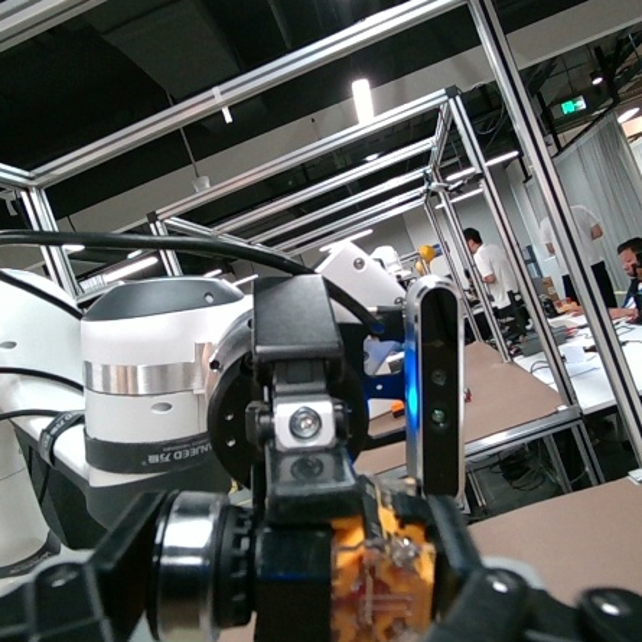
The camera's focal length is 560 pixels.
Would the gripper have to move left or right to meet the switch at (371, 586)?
Right
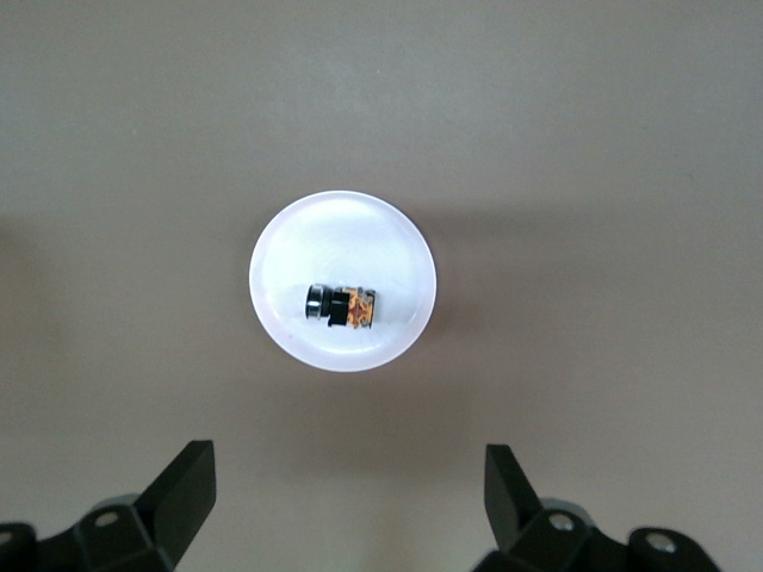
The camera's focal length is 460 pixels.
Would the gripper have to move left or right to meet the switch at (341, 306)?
Left
